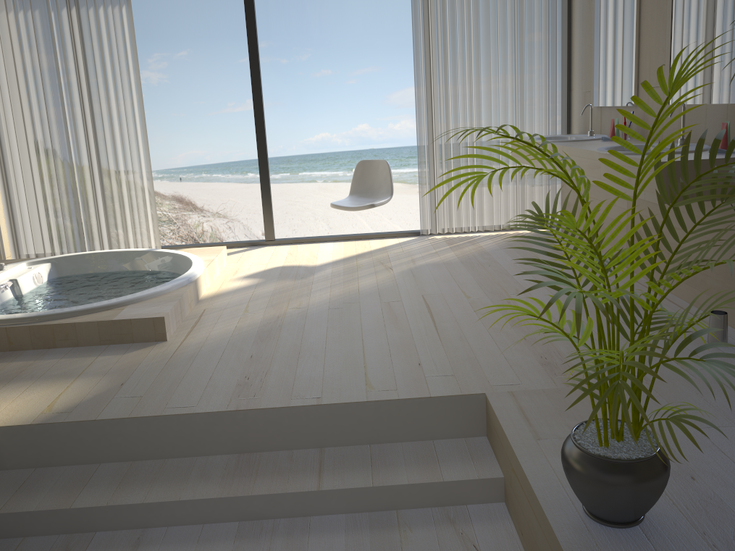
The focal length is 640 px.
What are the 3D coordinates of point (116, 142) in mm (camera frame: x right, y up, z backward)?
(-1937, 1027, -4890)

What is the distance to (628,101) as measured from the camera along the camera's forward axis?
3.97 meters

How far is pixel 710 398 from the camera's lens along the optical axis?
7.40 ft

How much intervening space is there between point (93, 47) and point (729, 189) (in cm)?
433

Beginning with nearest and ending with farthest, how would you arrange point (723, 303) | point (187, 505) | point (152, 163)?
point (723, 303) → point (187, 505) → point (152, 163)

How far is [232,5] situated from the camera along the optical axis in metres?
14.1

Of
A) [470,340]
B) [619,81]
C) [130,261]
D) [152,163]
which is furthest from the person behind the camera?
[152,163]

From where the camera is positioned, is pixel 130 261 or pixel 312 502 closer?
pixel 312 502

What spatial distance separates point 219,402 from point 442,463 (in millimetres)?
853

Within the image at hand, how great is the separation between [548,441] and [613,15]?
10.4 ft

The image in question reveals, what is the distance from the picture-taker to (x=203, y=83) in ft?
46.9

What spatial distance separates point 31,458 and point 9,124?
341 centimetres

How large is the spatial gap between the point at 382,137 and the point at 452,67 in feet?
34.0

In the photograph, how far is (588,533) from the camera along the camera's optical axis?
1.62 metres

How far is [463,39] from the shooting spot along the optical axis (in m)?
4.79

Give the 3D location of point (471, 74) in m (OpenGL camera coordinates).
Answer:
(0.80, 1.54, -4.85)

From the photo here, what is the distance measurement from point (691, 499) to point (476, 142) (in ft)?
12.2

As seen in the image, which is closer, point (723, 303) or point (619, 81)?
point (723, 303)

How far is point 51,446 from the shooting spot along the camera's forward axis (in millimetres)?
2387

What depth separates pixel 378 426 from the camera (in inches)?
95.0

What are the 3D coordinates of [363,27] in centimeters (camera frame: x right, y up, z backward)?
(-10, 571, -1448)

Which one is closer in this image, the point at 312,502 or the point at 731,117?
the point at 312,502

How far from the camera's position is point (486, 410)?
2.39 metres
